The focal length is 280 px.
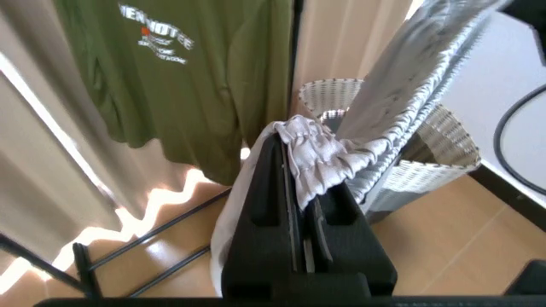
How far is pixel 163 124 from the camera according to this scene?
68.1 centimetres

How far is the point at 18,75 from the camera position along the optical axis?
547mm

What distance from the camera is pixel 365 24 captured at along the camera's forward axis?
1140 millimetres

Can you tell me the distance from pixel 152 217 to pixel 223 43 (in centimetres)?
87.9

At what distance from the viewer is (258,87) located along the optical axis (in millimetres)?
470

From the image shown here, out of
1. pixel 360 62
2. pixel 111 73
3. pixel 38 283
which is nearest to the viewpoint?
pixel 111 73

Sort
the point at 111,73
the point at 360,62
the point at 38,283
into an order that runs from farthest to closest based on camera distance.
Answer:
the point at 360,62
the point at 38,283
the point at 111,73

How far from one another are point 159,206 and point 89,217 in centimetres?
24.9

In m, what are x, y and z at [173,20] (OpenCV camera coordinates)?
(-0.157, -0.215, 0.453)

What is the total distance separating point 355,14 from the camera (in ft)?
3.47

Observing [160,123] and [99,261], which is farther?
[99,261]

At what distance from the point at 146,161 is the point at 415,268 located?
3.327 feet

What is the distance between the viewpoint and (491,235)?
1.09 meters

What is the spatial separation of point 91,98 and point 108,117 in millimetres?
62

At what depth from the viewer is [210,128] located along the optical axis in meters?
0.61

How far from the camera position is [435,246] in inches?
41.43

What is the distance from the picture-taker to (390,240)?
1.06 metres

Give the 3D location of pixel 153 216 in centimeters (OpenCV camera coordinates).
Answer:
(-46.1, 24.7, 110.2)

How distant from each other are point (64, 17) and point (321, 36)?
0.77m

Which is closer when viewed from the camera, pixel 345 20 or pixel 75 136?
pixel 75 136

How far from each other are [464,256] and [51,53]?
4.546ft

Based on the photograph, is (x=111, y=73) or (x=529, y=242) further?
(x=529, y=242)

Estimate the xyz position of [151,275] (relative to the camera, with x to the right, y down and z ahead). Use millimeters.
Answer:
(-416, 429, 977)
